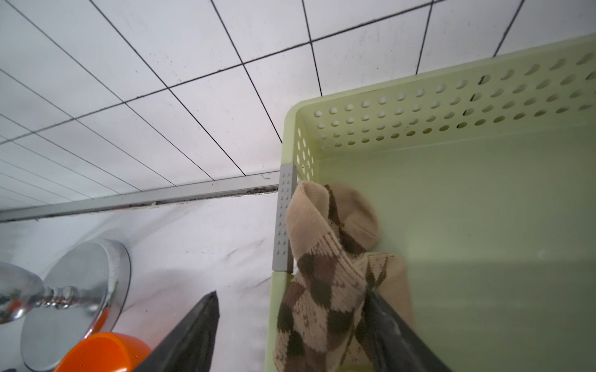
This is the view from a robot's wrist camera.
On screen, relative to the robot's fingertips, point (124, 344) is lower.
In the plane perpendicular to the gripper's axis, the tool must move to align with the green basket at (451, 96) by 13.8 cm right and 7.2 cm up.
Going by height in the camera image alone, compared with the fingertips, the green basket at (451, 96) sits higher.
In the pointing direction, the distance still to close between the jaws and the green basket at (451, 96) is 12.9 cm.
